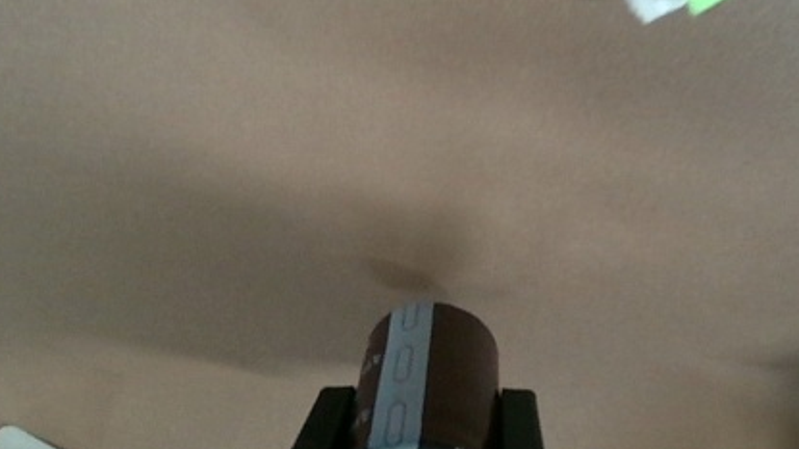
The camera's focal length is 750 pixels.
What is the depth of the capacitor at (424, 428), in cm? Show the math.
Actual size ≈ 2.5 cm
Edges: (353, 428), (491, 428)
Apparent size = 491 − 353 = 138 px
Distance = focal length × actual size ÷ apparent size = 750 × 2.5 ÷ 138 = 13.6 cm
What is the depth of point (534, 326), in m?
0.184
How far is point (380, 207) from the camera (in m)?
0.168
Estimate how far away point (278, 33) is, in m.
0.151
